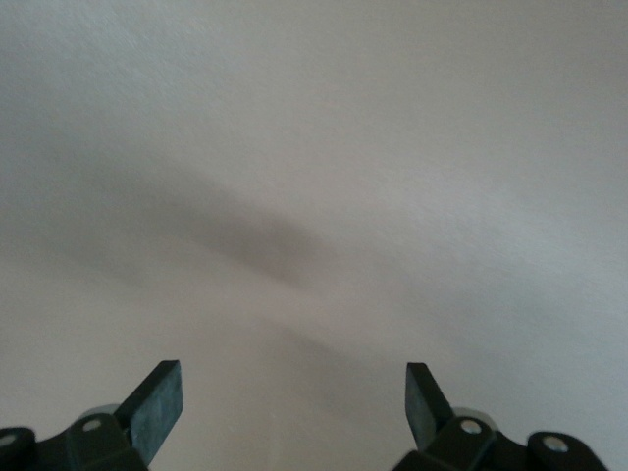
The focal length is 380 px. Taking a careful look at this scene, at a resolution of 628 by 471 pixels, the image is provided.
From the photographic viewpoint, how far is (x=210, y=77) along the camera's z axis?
0.20 metres

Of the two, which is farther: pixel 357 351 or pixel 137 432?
pixel 357 351

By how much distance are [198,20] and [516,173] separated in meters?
0.20

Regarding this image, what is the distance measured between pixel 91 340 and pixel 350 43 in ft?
0.77

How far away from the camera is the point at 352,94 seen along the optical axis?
209mm

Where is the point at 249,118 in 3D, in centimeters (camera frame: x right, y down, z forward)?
(-3.7, -6.7, 21.0)

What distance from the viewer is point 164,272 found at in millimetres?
228

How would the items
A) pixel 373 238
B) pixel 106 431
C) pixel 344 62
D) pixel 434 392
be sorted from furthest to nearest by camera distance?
pixel 373 238 > pixel 344 62 > pixel 434 392 > pixel 106 431

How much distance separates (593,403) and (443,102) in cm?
22.9

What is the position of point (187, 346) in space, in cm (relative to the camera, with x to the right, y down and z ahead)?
(-8.2, 6.8, 23.9)

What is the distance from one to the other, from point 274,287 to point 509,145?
16.1 centimetres

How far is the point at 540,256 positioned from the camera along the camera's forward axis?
0.23m

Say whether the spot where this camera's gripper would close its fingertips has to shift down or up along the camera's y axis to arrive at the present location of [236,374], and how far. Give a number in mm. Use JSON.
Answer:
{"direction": "down", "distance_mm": 25}

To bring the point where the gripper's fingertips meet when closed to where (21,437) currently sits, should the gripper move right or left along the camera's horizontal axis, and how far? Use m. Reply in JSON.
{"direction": "left", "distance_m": 0.066}

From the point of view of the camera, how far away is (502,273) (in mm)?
236

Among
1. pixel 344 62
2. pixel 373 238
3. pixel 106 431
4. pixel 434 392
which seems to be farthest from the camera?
pixel 373 238

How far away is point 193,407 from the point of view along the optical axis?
0.25m

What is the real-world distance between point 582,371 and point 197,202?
0.895 feet

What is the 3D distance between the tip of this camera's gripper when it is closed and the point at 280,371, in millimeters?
85

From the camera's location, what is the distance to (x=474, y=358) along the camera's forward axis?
0.25m

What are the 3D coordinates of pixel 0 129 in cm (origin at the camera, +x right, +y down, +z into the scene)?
(-17.3, -6.1, 20.7)

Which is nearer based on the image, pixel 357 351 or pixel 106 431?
pixel 106 431

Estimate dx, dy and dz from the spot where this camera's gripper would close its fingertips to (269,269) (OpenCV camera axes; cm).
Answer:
(-1.8, -4.4, 6.5)

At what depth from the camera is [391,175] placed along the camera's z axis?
0.22 meters

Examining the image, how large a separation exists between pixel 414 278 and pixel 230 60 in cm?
16.4

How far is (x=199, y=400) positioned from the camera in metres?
0.25

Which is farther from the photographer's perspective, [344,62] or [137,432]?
[344,62]
